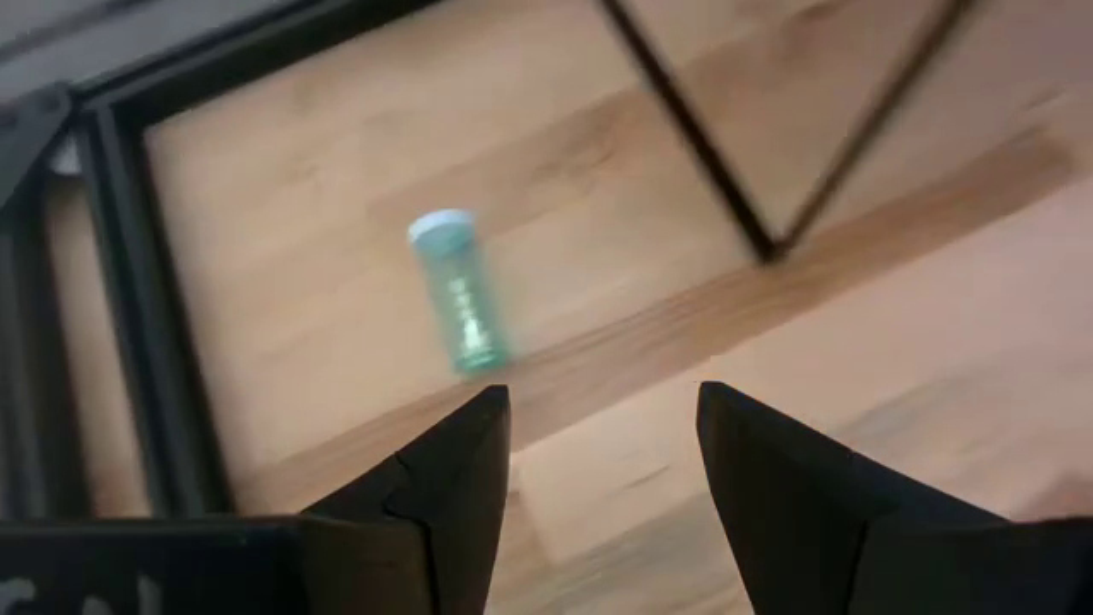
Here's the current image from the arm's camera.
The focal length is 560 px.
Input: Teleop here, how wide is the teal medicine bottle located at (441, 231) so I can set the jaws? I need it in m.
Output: 0.024
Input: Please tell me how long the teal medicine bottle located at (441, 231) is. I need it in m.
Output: 0.073
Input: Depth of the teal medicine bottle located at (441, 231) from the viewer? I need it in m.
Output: 0.243
